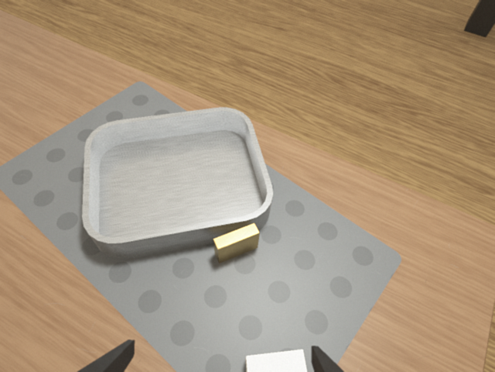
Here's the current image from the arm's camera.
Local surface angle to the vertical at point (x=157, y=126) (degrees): 0
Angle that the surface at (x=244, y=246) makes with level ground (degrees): 90
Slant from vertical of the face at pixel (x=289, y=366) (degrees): 90
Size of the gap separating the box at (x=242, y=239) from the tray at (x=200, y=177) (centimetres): 0.5
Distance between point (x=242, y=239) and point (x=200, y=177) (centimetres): 13.5
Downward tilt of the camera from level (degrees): 55
